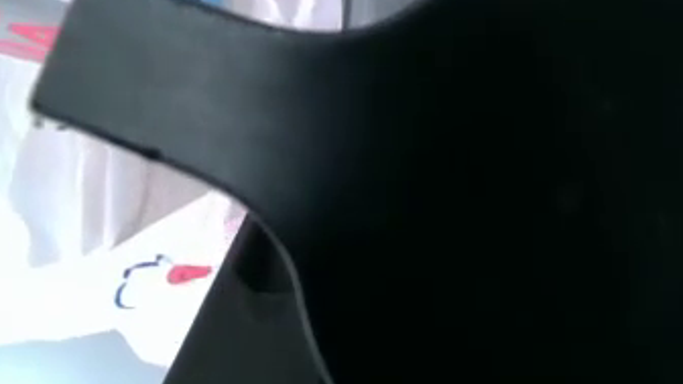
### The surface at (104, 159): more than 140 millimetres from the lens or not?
yep

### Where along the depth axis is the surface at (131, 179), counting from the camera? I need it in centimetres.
roughly 31.0 centimetres

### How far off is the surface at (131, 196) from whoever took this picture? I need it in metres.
roughly 0.310 metres

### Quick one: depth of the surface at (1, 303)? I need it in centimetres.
roughly 22.5 centimetres

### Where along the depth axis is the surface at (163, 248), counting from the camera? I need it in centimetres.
roughly 22.1 centimetres

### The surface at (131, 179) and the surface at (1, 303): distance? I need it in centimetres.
roughly 9.5 centimetres

